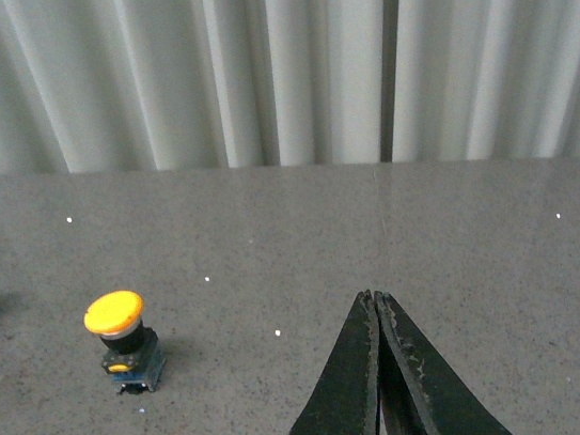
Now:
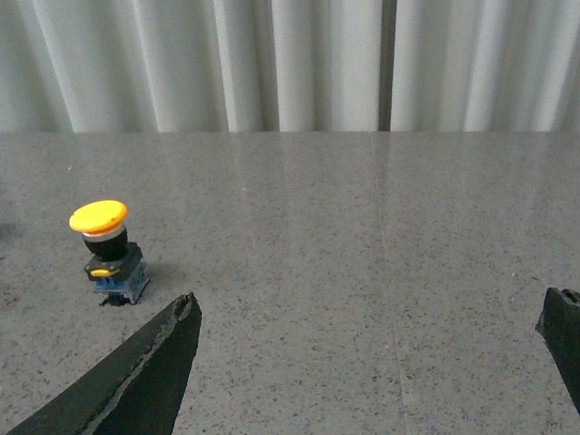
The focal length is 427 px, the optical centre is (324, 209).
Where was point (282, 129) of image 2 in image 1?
[283, 163]
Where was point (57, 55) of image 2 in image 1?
[49, 96]
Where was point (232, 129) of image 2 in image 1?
[232, 164]
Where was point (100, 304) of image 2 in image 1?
[118, 392]
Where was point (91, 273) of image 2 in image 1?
[109, 368]
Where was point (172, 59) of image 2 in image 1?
[168, 96]
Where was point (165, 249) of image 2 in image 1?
[177, 320]
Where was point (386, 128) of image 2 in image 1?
[387, 158]
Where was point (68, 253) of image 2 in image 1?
[79, 329]
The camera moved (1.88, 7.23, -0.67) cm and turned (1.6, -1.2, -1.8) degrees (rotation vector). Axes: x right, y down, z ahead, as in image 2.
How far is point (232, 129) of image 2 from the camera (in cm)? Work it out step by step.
Same point in image 1: (232, 164)
Lens distortion: small
With the camera's turn undone = (232, 164) rotated by (-1.6, 1.2, 1.8) degrees = (243, 173)
Parallax in y = 173 − 129 = 44 px
Pixels from centre = 173 − 209 = -36 px
Depth = (focal length × move down − pixels from centre × move ahead) ÷ parallax = (427 × 7.23 − (-36) × (-0.67)) ÷ 44 = (3087.21 − 24.12) ÷ 44 = 3063.09 ÷ 44 = 69.6 cm
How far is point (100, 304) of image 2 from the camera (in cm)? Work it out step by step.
Same point in image 1: (118, 392)
Lens distortion: small
With the camera's turn undone = (118, 392) rotated by (-1.6, 1.2, 1.8) degrees = (121, 398)
Parallax in y = 398 − 304 = 94 px
Pixels from centre = 398 − 209 = 189 px
Depth = (focal length × move down − pixels from centre × move ahead) ÷ parallax = (427 × 7.23 − 189 × (-0.67)) ÷ 94 = (3087.21 − (-126.63)) ÷ 94 = 3213.84 ÷ 94 = 34.2 cm
